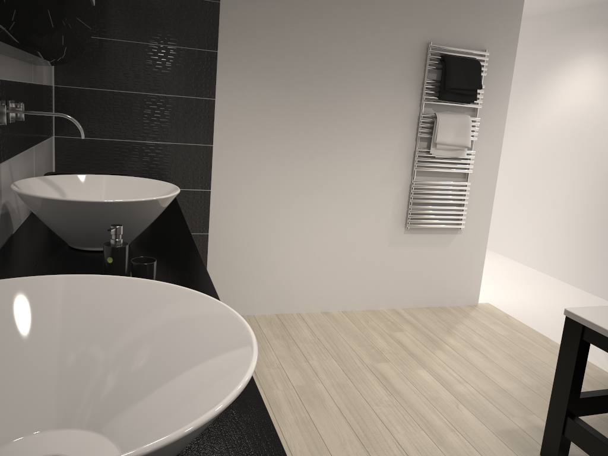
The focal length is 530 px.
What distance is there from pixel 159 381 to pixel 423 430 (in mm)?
1894

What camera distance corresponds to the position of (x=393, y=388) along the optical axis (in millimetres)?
2757

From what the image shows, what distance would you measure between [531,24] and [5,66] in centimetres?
517

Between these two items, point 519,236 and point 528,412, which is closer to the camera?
point 528,412

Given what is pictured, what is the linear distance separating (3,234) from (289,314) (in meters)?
2.11

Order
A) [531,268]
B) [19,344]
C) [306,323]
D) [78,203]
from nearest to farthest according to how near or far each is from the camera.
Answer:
[19,344] → [78,203] → [306,323] → [531,268]

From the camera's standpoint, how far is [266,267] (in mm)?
3520

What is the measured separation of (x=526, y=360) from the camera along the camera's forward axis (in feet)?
10.6

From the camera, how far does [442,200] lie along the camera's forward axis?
3784 mm

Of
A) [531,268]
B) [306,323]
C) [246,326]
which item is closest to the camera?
[246,326]

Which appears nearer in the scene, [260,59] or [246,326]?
[246,326]

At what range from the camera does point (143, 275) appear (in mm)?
1314

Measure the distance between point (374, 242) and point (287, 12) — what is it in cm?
164

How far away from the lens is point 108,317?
3.02 feet

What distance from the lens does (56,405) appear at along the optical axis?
838mm

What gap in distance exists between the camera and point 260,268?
3.51 meters

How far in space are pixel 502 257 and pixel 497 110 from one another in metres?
2.36

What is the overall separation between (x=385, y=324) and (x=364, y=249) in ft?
1.76

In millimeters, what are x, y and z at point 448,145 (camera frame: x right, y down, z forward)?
(1003, -454, 3650)

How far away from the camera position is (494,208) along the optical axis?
5.94 m

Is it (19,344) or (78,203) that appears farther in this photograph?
(78,203)

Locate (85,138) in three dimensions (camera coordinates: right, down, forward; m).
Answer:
(-1.25, -0.41, 3.01)

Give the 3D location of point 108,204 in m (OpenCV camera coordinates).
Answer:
(-0.61, -0.02, 1.65)
